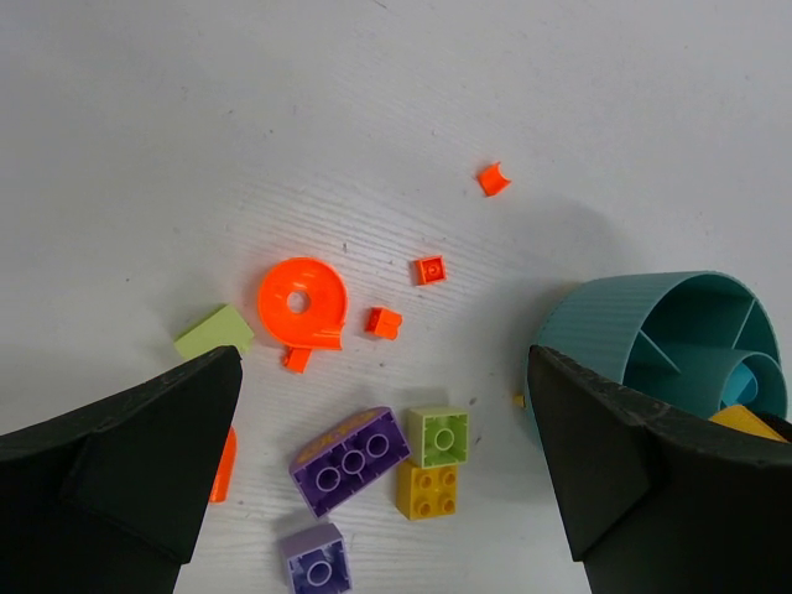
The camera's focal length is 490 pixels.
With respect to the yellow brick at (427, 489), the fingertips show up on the left side of the frame.
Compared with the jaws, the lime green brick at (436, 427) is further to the right in the image.
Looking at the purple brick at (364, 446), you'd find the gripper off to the right in this shot.
